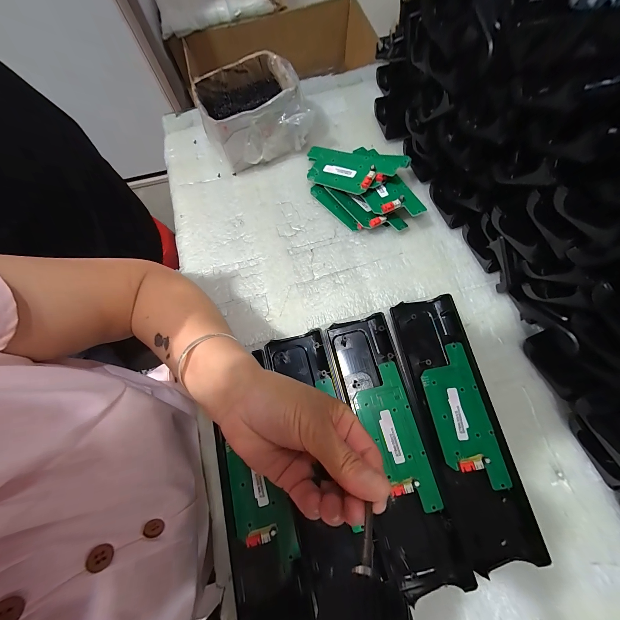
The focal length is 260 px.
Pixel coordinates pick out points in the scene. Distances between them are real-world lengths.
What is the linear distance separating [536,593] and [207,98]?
0.659 m

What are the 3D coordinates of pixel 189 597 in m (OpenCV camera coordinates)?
(-0.077, 0.185, 0.168)

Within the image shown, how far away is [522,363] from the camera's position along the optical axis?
0.286 m

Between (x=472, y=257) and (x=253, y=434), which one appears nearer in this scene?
(x=253, y=434)

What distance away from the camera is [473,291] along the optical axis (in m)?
0.315

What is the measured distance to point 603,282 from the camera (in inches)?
8.34

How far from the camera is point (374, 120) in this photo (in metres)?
0.400

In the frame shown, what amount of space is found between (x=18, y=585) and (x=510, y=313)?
0.427m

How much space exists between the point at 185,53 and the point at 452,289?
4.404 ft

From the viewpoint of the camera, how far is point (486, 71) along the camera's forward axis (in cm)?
24.7

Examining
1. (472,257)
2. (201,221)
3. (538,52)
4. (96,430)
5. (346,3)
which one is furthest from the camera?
(346,3)

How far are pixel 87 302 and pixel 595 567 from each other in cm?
49.2

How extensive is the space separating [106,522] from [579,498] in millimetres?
389

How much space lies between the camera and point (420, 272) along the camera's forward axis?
328 millimetres

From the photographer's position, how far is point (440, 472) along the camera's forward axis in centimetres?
25.6

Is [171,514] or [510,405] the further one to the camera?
[510,405]

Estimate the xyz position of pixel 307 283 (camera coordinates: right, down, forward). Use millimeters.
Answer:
(-3, -33, 331)

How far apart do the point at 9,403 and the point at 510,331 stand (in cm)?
42.3

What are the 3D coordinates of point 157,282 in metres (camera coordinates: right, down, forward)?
(-0.155, -0.028, 0.266)

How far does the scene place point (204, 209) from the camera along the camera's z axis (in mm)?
374

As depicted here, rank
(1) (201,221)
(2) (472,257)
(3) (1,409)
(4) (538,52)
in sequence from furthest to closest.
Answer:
(1) (201,221) → (2) (472,257) → (4) (538,52) → (3) (1,409)

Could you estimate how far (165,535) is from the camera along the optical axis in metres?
0.164

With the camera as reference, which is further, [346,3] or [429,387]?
[346,3]
